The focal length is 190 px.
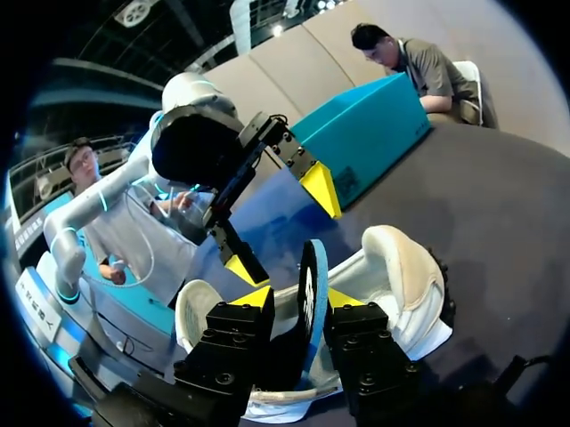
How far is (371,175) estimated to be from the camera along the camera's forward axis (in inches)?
12.51

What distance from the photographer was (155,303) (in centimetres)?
180.6

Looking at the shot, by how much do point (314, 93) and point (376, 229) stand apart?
7.470 feet

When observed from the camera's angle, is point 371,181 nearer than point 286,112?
Yes

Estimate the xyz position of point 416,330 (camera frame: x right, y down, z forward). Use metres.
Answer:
(0.064, 0.061, 0.073)

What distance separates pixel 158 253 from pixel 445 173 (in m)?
1.038

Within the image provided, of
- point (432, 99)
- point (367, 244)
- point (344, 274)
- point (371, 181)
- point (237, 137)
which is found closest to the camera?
point (367, 244)

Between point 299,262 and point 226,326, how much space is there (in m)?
0.243

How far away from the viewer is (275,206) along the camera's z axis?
565 millimetres

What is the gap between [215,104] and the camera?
0.184 meters

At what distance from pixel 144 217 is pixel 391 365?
0.984m

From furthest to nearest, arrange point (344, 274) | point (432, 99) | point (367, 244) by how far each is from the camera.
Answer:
point (432, 99), point (344, 274), point (367, 244)

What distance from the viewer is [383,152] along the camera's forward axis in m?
0.305

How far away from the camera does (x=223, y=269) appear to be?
0.499 metres

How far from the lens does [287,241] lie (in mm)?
386

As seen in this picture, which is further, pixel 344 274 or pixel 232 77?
pixel 232 77

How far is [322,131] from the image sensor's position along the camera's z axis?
26.6 cm

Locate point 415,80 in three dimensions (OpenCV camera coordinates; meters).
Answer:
(0.613, -0.722, 0.629)

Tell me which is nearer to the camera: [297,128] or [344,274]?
[344,274]

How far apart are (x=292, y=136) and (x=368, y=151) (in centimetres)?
21.0

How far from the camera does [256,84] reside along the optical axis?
160.9cm

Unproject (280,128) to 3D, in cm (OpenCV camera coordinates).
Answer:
(-1.4, -7.5, 14.2)

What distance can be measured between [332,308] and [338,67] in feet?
8.319
